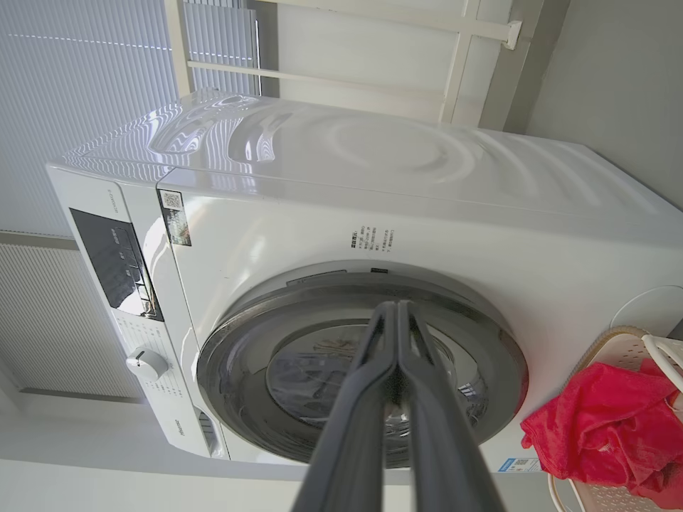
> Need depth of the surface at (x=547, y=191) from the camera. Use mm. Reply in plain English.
It's roughly 495 mm from the lens.
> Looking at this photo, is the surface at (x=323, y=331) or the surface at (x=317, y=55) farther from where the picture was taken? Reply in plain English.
That's the surface at (x=317, y=55).
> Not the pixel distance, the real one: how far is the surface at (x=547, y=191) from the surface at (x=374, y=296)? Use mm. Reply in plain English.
I'd say 321 mm.
